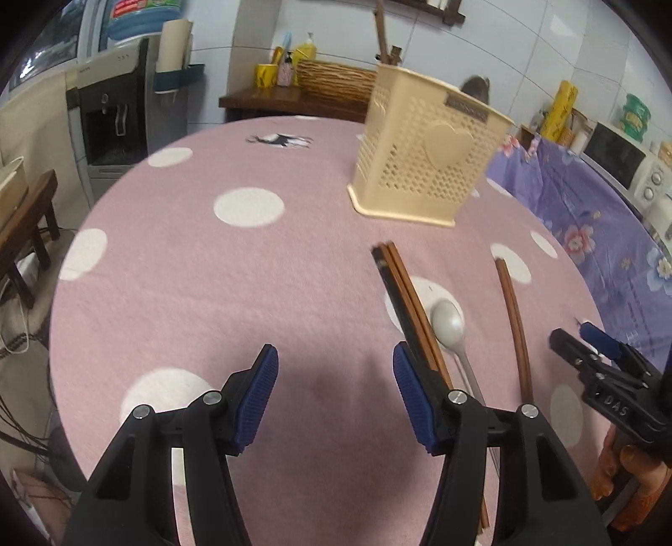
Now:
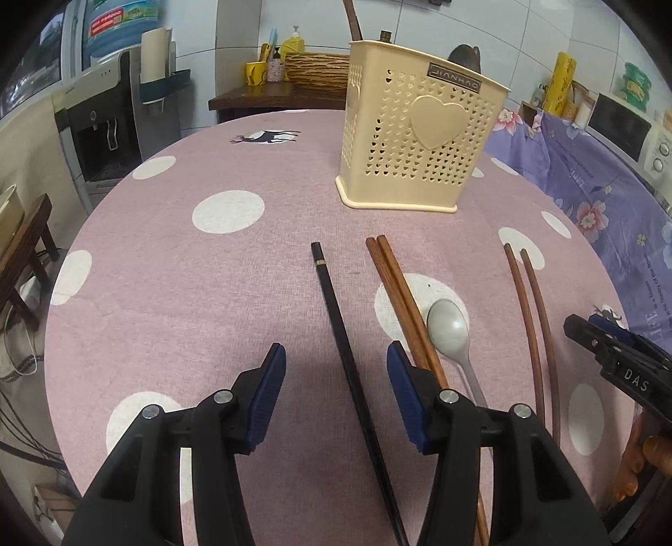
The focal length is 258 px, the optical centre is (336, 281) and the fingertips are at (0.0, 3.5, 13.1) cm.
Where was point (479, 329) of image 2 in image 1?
[472, 328]
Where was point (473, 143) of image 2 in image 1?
[475, 166]
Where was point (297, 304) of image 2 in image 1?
[318, 295]
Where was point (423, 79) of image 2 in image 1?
[440, 107]
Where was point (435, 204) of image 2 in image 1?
[436, 218]
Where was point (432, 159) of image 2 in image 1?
[438, 177]
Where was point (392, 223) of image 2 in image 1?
[399, 232]
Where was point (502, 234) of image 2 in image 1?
[493, 250]
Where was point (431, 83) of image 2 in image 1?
[446, 111]
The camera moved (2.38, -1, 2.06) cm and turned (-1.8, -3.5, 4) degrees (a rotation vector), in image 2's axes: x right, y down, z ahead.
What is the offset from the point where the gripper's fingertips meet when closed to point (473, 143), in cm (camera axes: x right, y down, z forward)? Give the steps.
Same point in image 1: (475, 166)
Lens distortion: large, but it has little effect on this depth
Corrected for the turn = (475, 166) rotated by (1.8, 3.5, -4) degrees = (489, 141)
Disparity in x = 489 - 473 = 16 px
Pixels from centre = 489 - 336 = 153 px
Depth = (focal length * move right - pixels from centre * move ahead) / disparity = (258 * 2.38 - 153 * 2.06) / 16 = (614.04 - 315.18) / 16 = 298.86 / 16 = 18.7 cm
Right of the camera ≈ 12.4 cm
Down from the camera ≈ -12.6 cm
Offset = (right, down, depth) - fingertips = (12.4, -12.6, 18.7) - (0.0, 3.5, 13.1) = (12.4, -16.1, 5.6) cm
Between the fingers? no
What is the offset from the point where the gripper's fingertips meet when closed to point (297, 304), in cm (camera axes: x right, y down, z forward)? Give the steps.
Same point in image 1: (318, 295)
Lens distortion: small
Corrected for the turn = (318, 295) rotated by (1.8, 3.5, -4) degrees = (335, 288)
Disparity in x = 335 - 297 = 38 px
Pixels from centre = 335 - 336 = -1 px
Depth = (focal length * move right - pixels from centre * move ahead) / disparity = (258 * 2.38 - (-1) * 2.06) / 38 = (614.04 - (-2.06)) / 38 = 616.1 / 38 = 16.2 cm
Right of the camera = (x - centre x) * depth / focal length = (297 - 336) * 16.2 / 258 = -2.4 cm
Down from the camera = (y - centre y) * depth / focal length = (304 - 281) * 16.2 / 258 = 1.4 cm
Offset = (right, down, depth) - fingertips = (-2.4, 1.4, 16.2) - (0.0, 3.5, 13.1) = (-2.4, -2.1, 3.1) cm
Between the fingers? no
